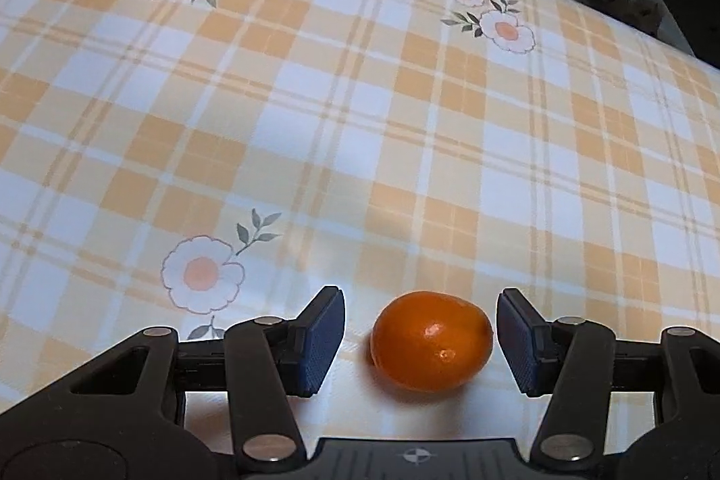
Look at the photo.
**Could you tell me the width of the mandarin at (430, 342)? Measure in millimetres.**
39 mm

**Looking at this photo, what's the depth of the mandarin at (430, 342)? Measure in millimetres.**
154 mm

